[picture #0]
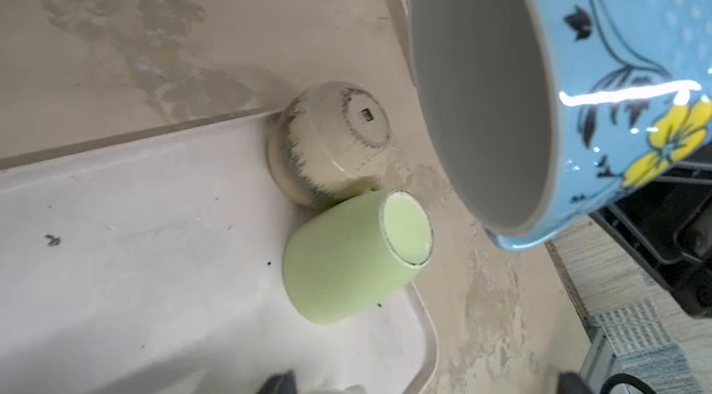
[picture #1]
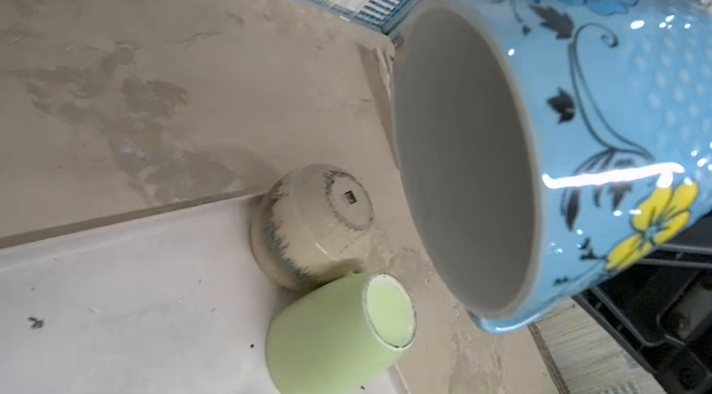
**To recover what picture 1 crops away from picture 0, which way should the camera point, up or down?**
down

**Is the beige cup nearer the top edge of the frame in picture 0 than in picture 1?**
yes

